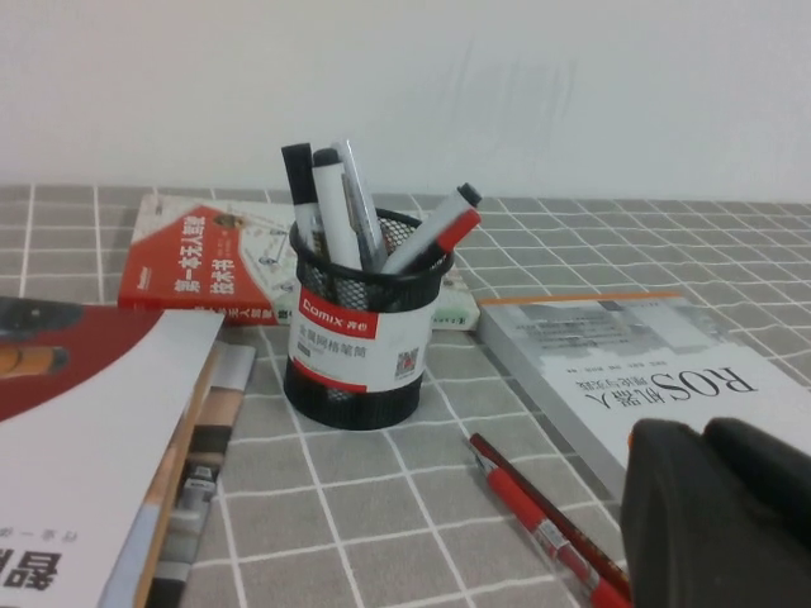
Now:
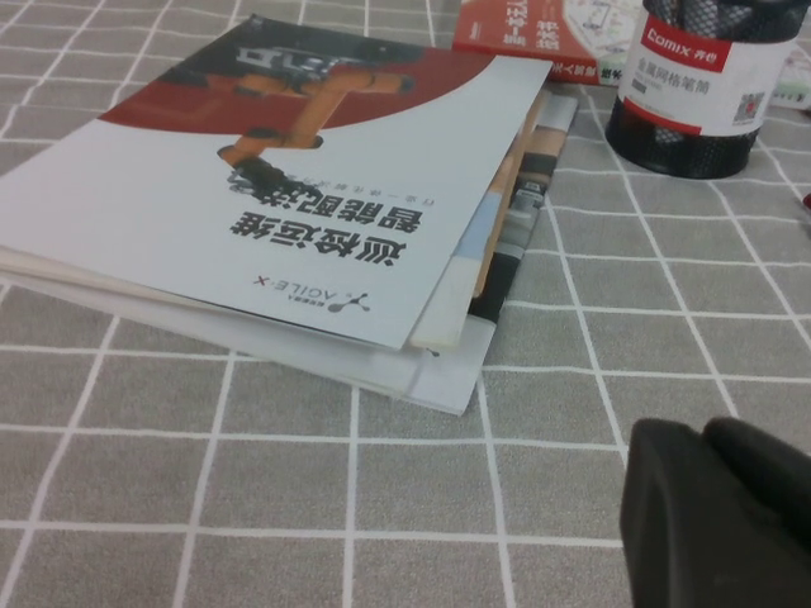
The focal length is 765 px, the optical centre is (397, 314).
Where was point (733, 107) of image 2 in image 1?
[391, 365]
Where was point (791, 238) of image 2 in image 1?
[460, 488]
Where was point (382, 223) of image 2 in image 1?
[9, 581]
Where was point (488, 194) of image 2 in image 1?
[144, 508]
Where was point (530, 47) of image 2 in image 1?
[203, 293]
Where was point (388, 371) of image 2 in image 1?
out of view
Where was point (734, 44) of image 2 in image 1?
[381, 315]
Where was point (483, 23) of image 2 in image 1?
[153, 268]
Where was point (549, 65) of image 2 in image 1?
[221, 317]
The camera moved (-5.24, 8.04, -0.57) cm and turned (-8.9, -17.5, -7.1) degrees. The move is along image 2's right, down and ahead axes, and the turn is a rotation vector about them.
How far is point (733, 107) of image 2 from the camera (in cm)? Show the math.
Match in image 1: (391, 365)
Lens distortion: small
Corrected for the turn = (391, 365) rotated by (8.9, 17.5, 7.1) degrees = (633, 259)
Disparity in y = 259 − 107 = 152 px
Pixels from centre = 259 − 314 = -55 px
Depth = (focal length × move down − pixels from centre × move ahead) ÷ disparity = (765 × 8.04 − (-55) × (-0.57)) ÷ 152 = (6150.6 − 31.35) ÷ 152 = 6119.25 ÷ 152 = 40.3 cm
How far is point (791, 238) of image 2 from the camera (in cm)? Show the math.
Match in image 1: (460, 488)
Lens distortion: small
Corrected for the turn = (460, 488) rotated by (8.9, 17.5, 7.1) degrees = (688, 395)
Disparity in y = 395 − 238 = 157 px
Pixels from centre = 395 − 314 = 81 px
Depth = (focal length × move down − pixels from centre × move ahead) ÷ disparity = (765 × 8.04 − 81 × (-0.57)) ÷ 157 = (6150.6 − (-46.17)) ÷ 157 = 6196.77 ÷ 157 = 39.5 cm
